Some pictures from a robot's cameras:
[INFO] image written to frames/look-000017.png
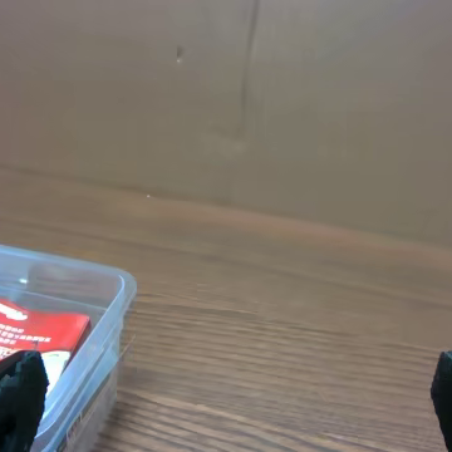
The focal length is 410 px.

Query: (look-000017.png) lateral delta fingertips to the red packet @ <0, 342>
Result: Around 14.3 centimetres to the left.
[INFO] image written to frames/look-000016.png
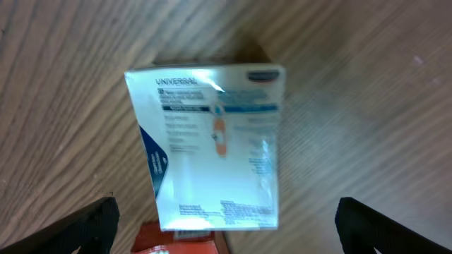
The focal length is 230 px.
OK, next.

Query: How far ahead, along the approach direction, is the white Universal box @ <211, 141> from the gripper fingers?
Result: 4.2 centimetres ahead.
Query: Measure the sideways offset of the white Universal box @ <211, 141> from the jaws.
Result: Maybe 0.7 centimetres to the left.
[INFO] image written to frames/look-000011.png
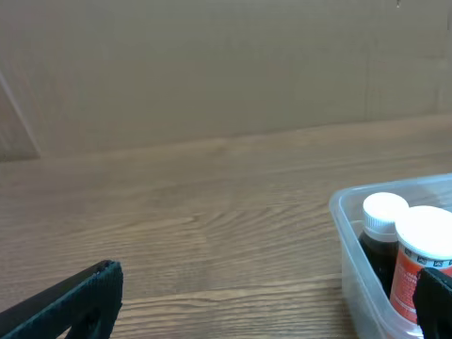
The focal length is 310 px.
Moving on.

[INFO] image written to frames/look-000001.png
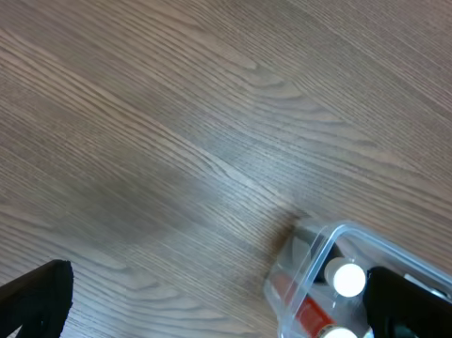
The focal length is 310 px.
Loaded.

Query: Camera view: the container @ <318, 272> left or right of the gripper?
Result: It's right for the container @ <318, 272>.
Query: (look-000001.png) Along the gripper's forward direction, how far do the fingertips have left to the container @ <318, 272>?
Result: The container @ <318, 272>: 14.3 centimetres.
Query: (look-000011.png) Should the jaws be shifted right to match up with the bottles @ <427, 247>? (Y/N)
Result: Y
